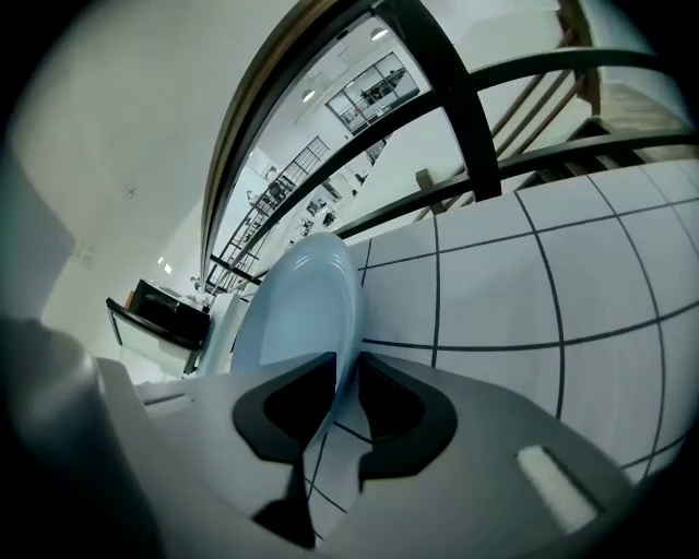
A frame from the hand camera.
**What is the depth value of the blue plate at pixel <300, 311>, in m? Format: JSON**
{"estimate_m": 0.184}

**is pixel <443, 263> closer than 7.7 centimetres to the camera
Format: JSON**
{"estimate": false}

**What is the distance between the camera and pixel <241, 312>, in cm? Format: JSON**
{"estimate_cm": 59.0}

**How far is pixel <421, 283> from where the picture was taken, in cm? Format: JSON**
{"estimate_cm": 11.0}

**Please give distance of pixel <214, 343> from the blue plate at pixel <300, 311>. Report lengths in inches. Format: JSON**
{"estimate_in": 23.4}

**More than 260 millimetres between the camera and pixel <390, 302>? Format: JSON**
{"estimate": false}

